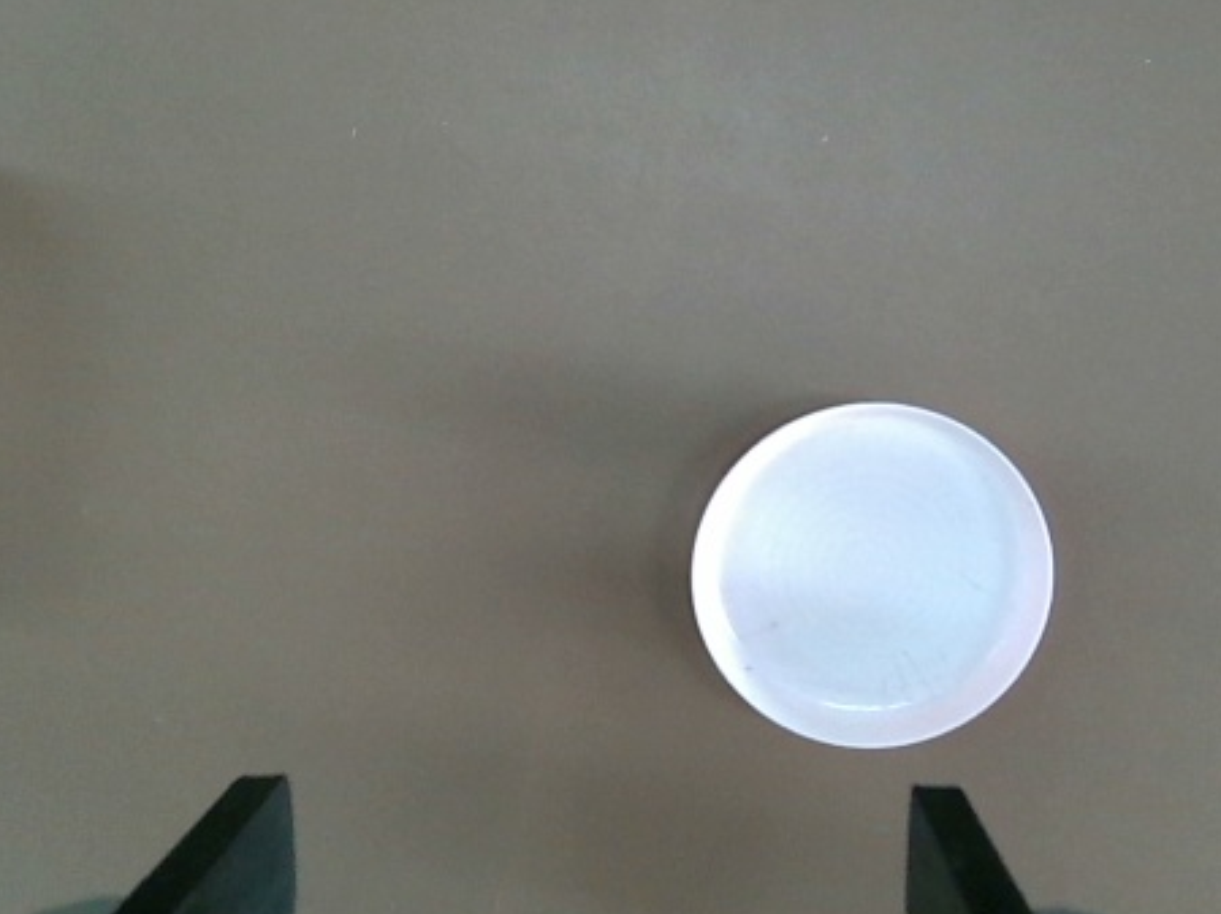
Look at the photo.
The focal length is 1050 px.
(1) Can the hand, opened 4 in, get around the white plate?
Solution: no
